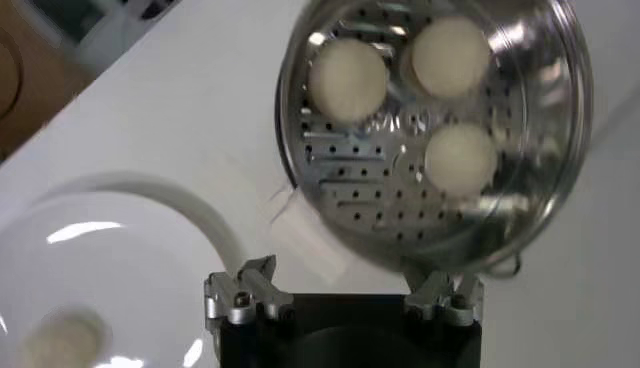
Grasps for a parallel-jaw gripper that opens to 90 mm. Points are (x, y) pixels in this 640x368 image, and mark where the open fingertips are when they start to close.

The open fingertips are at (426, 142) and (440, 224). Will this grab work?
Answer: No

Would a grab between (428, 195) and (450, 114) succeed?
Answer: No

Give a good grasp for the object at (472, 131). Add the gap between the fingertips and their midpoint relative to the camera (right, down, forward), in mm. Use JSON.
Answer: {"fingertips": [[453, 202], [459, 116]], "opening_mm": 90, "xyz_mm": [138, -26, 341]}

